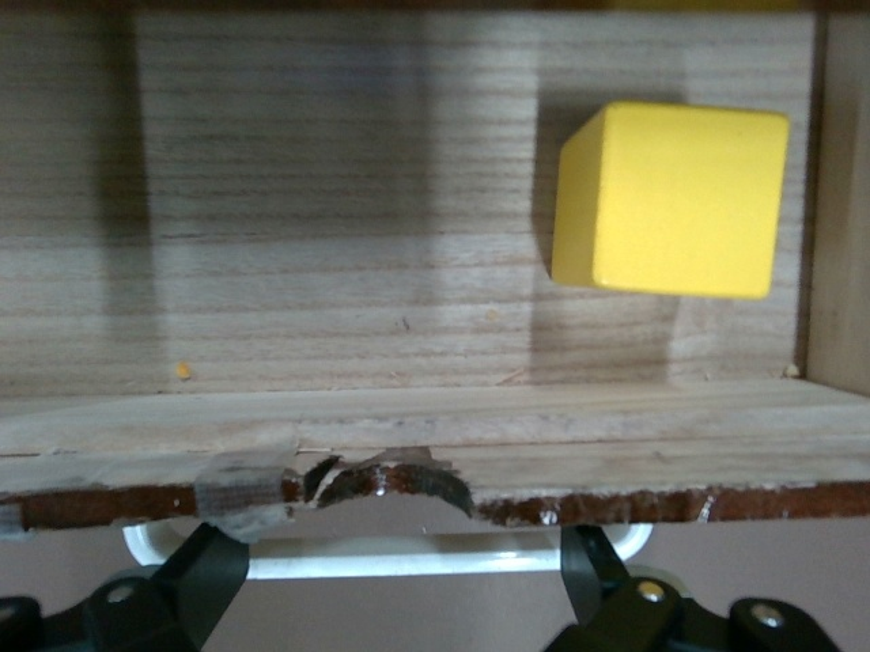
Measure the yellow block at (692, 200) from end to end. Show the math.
Actual size ≈ 6.5 cm
Endpoints: (557, 189), (778, 208)
Apparent size = sqrt((778 - 557)^2 + (208 - 189)^2) = 222 px
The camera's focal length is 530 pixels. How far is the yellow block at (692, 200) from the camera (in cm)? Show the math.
Depth = focal length * actual size / apparent size = 530 * 6.5 / 222 = 15.5 cm
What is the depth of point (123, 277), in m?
0.184
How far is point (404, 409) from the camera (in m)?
0.159
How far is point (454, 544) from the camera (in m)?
0.184
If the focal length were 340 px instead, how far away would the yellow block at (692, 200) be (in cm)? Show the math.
Depth = focal length * actual size / apparent size = 340 * 6.5 / 222 = 10.0 cm
